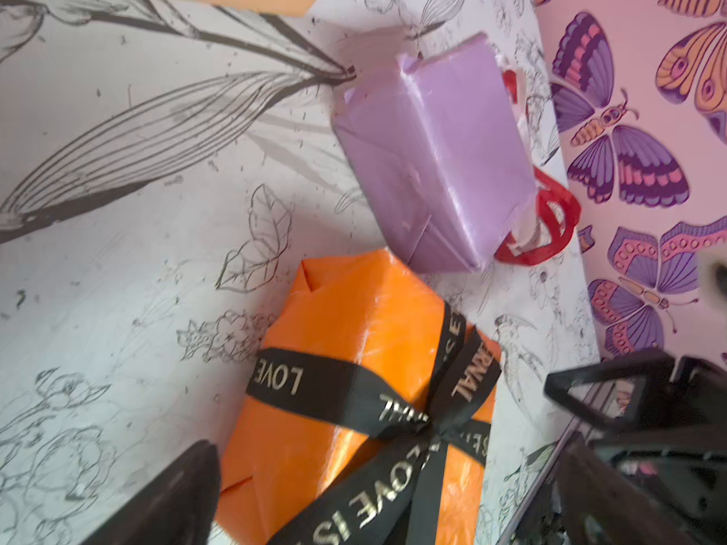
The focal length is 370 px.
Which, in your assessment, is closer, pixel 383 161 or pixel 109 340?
pixel 109 340

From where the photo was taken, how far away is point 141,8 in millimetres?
199

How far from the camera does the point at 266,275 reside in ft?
0.77

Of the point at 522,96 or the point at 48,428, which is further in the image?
the point at 522,96

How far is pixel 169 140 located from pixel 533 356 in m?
0.44

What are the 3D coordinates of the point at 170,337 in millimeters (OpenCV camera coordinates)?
(-96, 30, 198)

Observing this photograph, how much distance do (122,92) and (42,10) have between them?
0.132 feet

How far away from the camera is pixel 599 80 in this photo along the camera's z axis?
1.877 ft

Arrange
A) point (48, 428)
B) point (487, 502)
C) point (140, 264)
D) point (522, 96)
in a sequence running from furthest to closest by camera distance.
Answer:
point (522, 96)
point (487, 502)
point (140, 264)
point (48, 428)

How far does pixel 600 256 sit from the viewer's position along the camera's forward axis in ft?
2.06

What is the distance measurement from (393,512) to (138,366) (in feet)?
0.44

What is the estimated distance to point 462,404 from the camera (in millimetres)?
191

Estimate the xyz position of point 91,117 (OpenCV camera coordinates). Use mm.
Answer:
(-127, -69, 183)

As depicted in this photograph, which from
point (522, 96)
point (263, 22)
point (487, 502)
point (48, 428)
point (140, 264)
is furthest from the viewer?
point (522, 96)

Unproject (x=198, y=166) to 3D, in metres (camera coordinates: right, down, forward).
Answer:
(-0.090, -0.055, 0.213)

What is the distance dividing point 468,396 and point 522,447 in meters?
0.28

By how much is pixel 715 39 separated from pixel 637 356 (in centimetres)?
52.5

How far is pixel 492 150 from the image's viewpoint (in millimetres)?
276

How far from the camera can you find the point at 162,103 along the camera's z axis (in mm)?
203

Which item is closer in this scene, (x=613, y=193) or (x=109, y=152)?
(x=109, y=152)

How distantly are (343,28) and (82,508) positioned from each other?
32.0 centimetres

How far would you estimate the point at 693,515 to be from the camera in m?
0.18

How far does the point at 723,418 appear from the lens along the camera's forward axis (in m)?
0.18
